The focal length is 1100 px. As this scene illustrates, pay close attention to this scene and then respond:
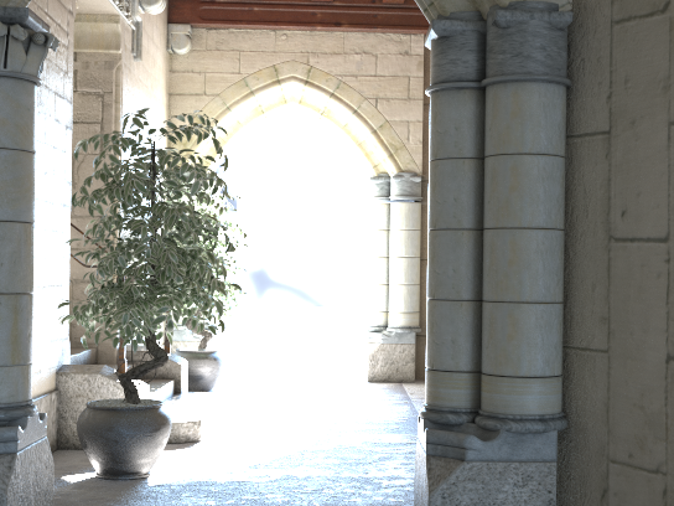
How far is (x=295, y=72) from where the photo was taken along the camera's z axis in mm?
9254

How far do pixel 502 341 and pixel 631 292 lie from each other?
43 centimetres

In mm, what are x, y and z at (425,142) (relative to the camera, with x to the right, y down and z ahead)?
(771, -961, 9506)

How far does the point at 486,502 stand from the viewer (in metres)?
3.38

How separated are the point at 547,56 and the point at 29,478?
7.05 ft

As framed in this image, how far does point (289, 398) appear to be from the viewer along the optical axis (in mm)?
7932

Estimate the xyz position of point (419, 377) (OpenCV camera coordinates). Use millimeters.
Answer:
(717, 1081, 9490)

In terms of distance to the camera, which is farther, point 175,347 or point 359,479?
point 175,347

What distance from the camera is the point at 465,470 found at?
3383 millimetres

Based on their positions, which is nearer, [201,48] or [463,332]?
[463,332]

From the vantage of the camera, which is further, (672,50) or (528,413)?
(528,413)

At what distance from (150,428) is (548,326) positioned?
2.05 metres

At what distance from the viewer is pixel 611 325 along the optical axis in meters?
3.34

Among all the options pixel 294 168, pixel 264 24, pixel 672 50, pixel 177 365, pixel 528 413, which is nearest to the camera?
pixel 672 50

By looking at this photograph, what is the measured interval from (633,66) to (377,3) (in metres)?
6.06

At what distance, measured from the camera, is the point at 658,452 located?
10.3 feet

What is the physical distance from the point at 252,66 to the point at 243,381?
2627mm

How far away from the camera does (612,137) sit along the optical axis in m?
3.36

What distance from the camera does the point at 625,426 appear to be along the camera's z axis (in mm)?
3279

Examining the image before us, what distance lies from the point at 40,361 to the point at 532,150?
9.50 feet

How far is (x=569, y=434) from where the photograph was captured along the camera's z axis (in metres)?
3.50

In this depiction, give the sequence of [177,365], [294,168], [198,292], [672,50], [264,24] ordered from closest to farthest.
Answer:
[672,50], [198,292], [177,365], [264,24], [294,168]

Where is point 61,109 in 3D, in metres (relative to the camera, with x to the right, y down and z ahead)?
(-1.39, -0.72, 5.65)
